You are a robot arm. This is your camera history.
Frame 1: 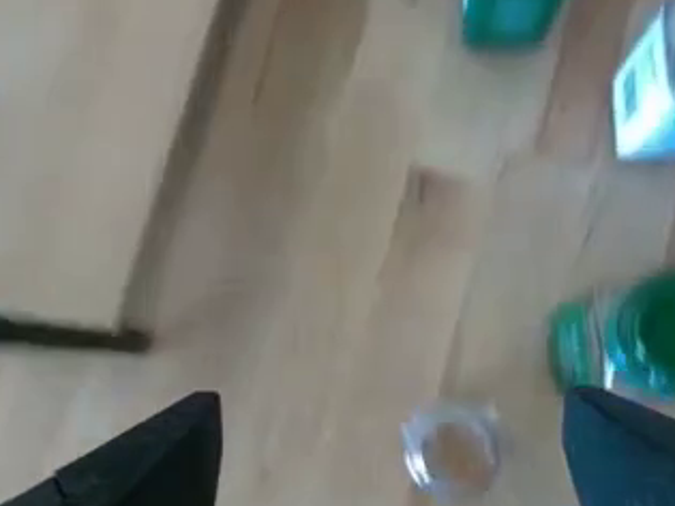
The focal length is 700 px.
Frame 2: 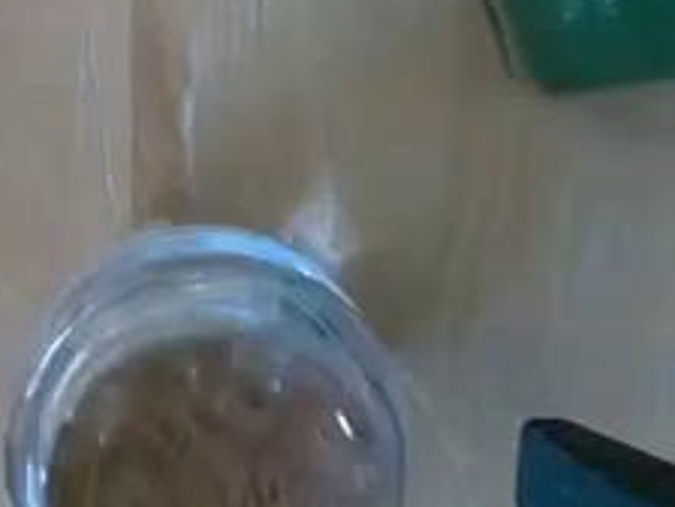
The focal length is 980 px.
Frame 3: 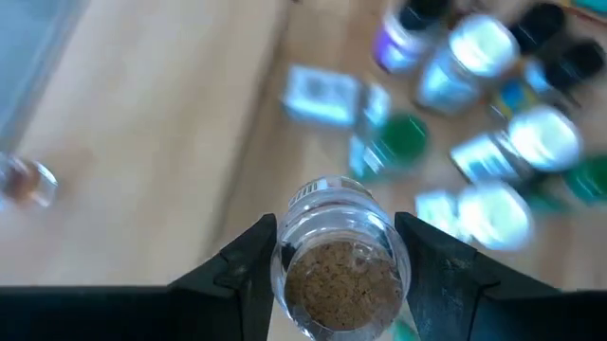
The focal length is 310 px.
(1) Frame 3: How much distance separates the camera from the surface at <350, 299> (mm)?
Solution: Roughly 78 mm from the viewpoint.
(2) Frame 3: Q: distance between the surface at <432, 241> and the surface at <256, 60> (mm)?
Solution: Somewhere around 275 mm.
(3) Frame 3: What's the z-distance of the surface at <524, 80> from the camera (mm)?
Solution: It's about 301 mm away.
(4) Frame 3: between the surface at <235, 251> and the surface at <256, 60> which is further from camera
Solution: I think the surface at <256, 60>.
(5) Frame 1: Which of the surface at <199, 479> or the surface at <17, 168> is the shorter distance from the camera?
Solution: The surface at <199, 479> is closest.
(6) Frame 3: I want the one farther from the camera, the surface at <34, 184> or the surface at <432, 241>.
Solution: It's the surface at <34, 184>.
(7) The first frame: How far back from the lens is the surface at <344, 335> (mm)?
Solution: I'd estimate 348 mm.
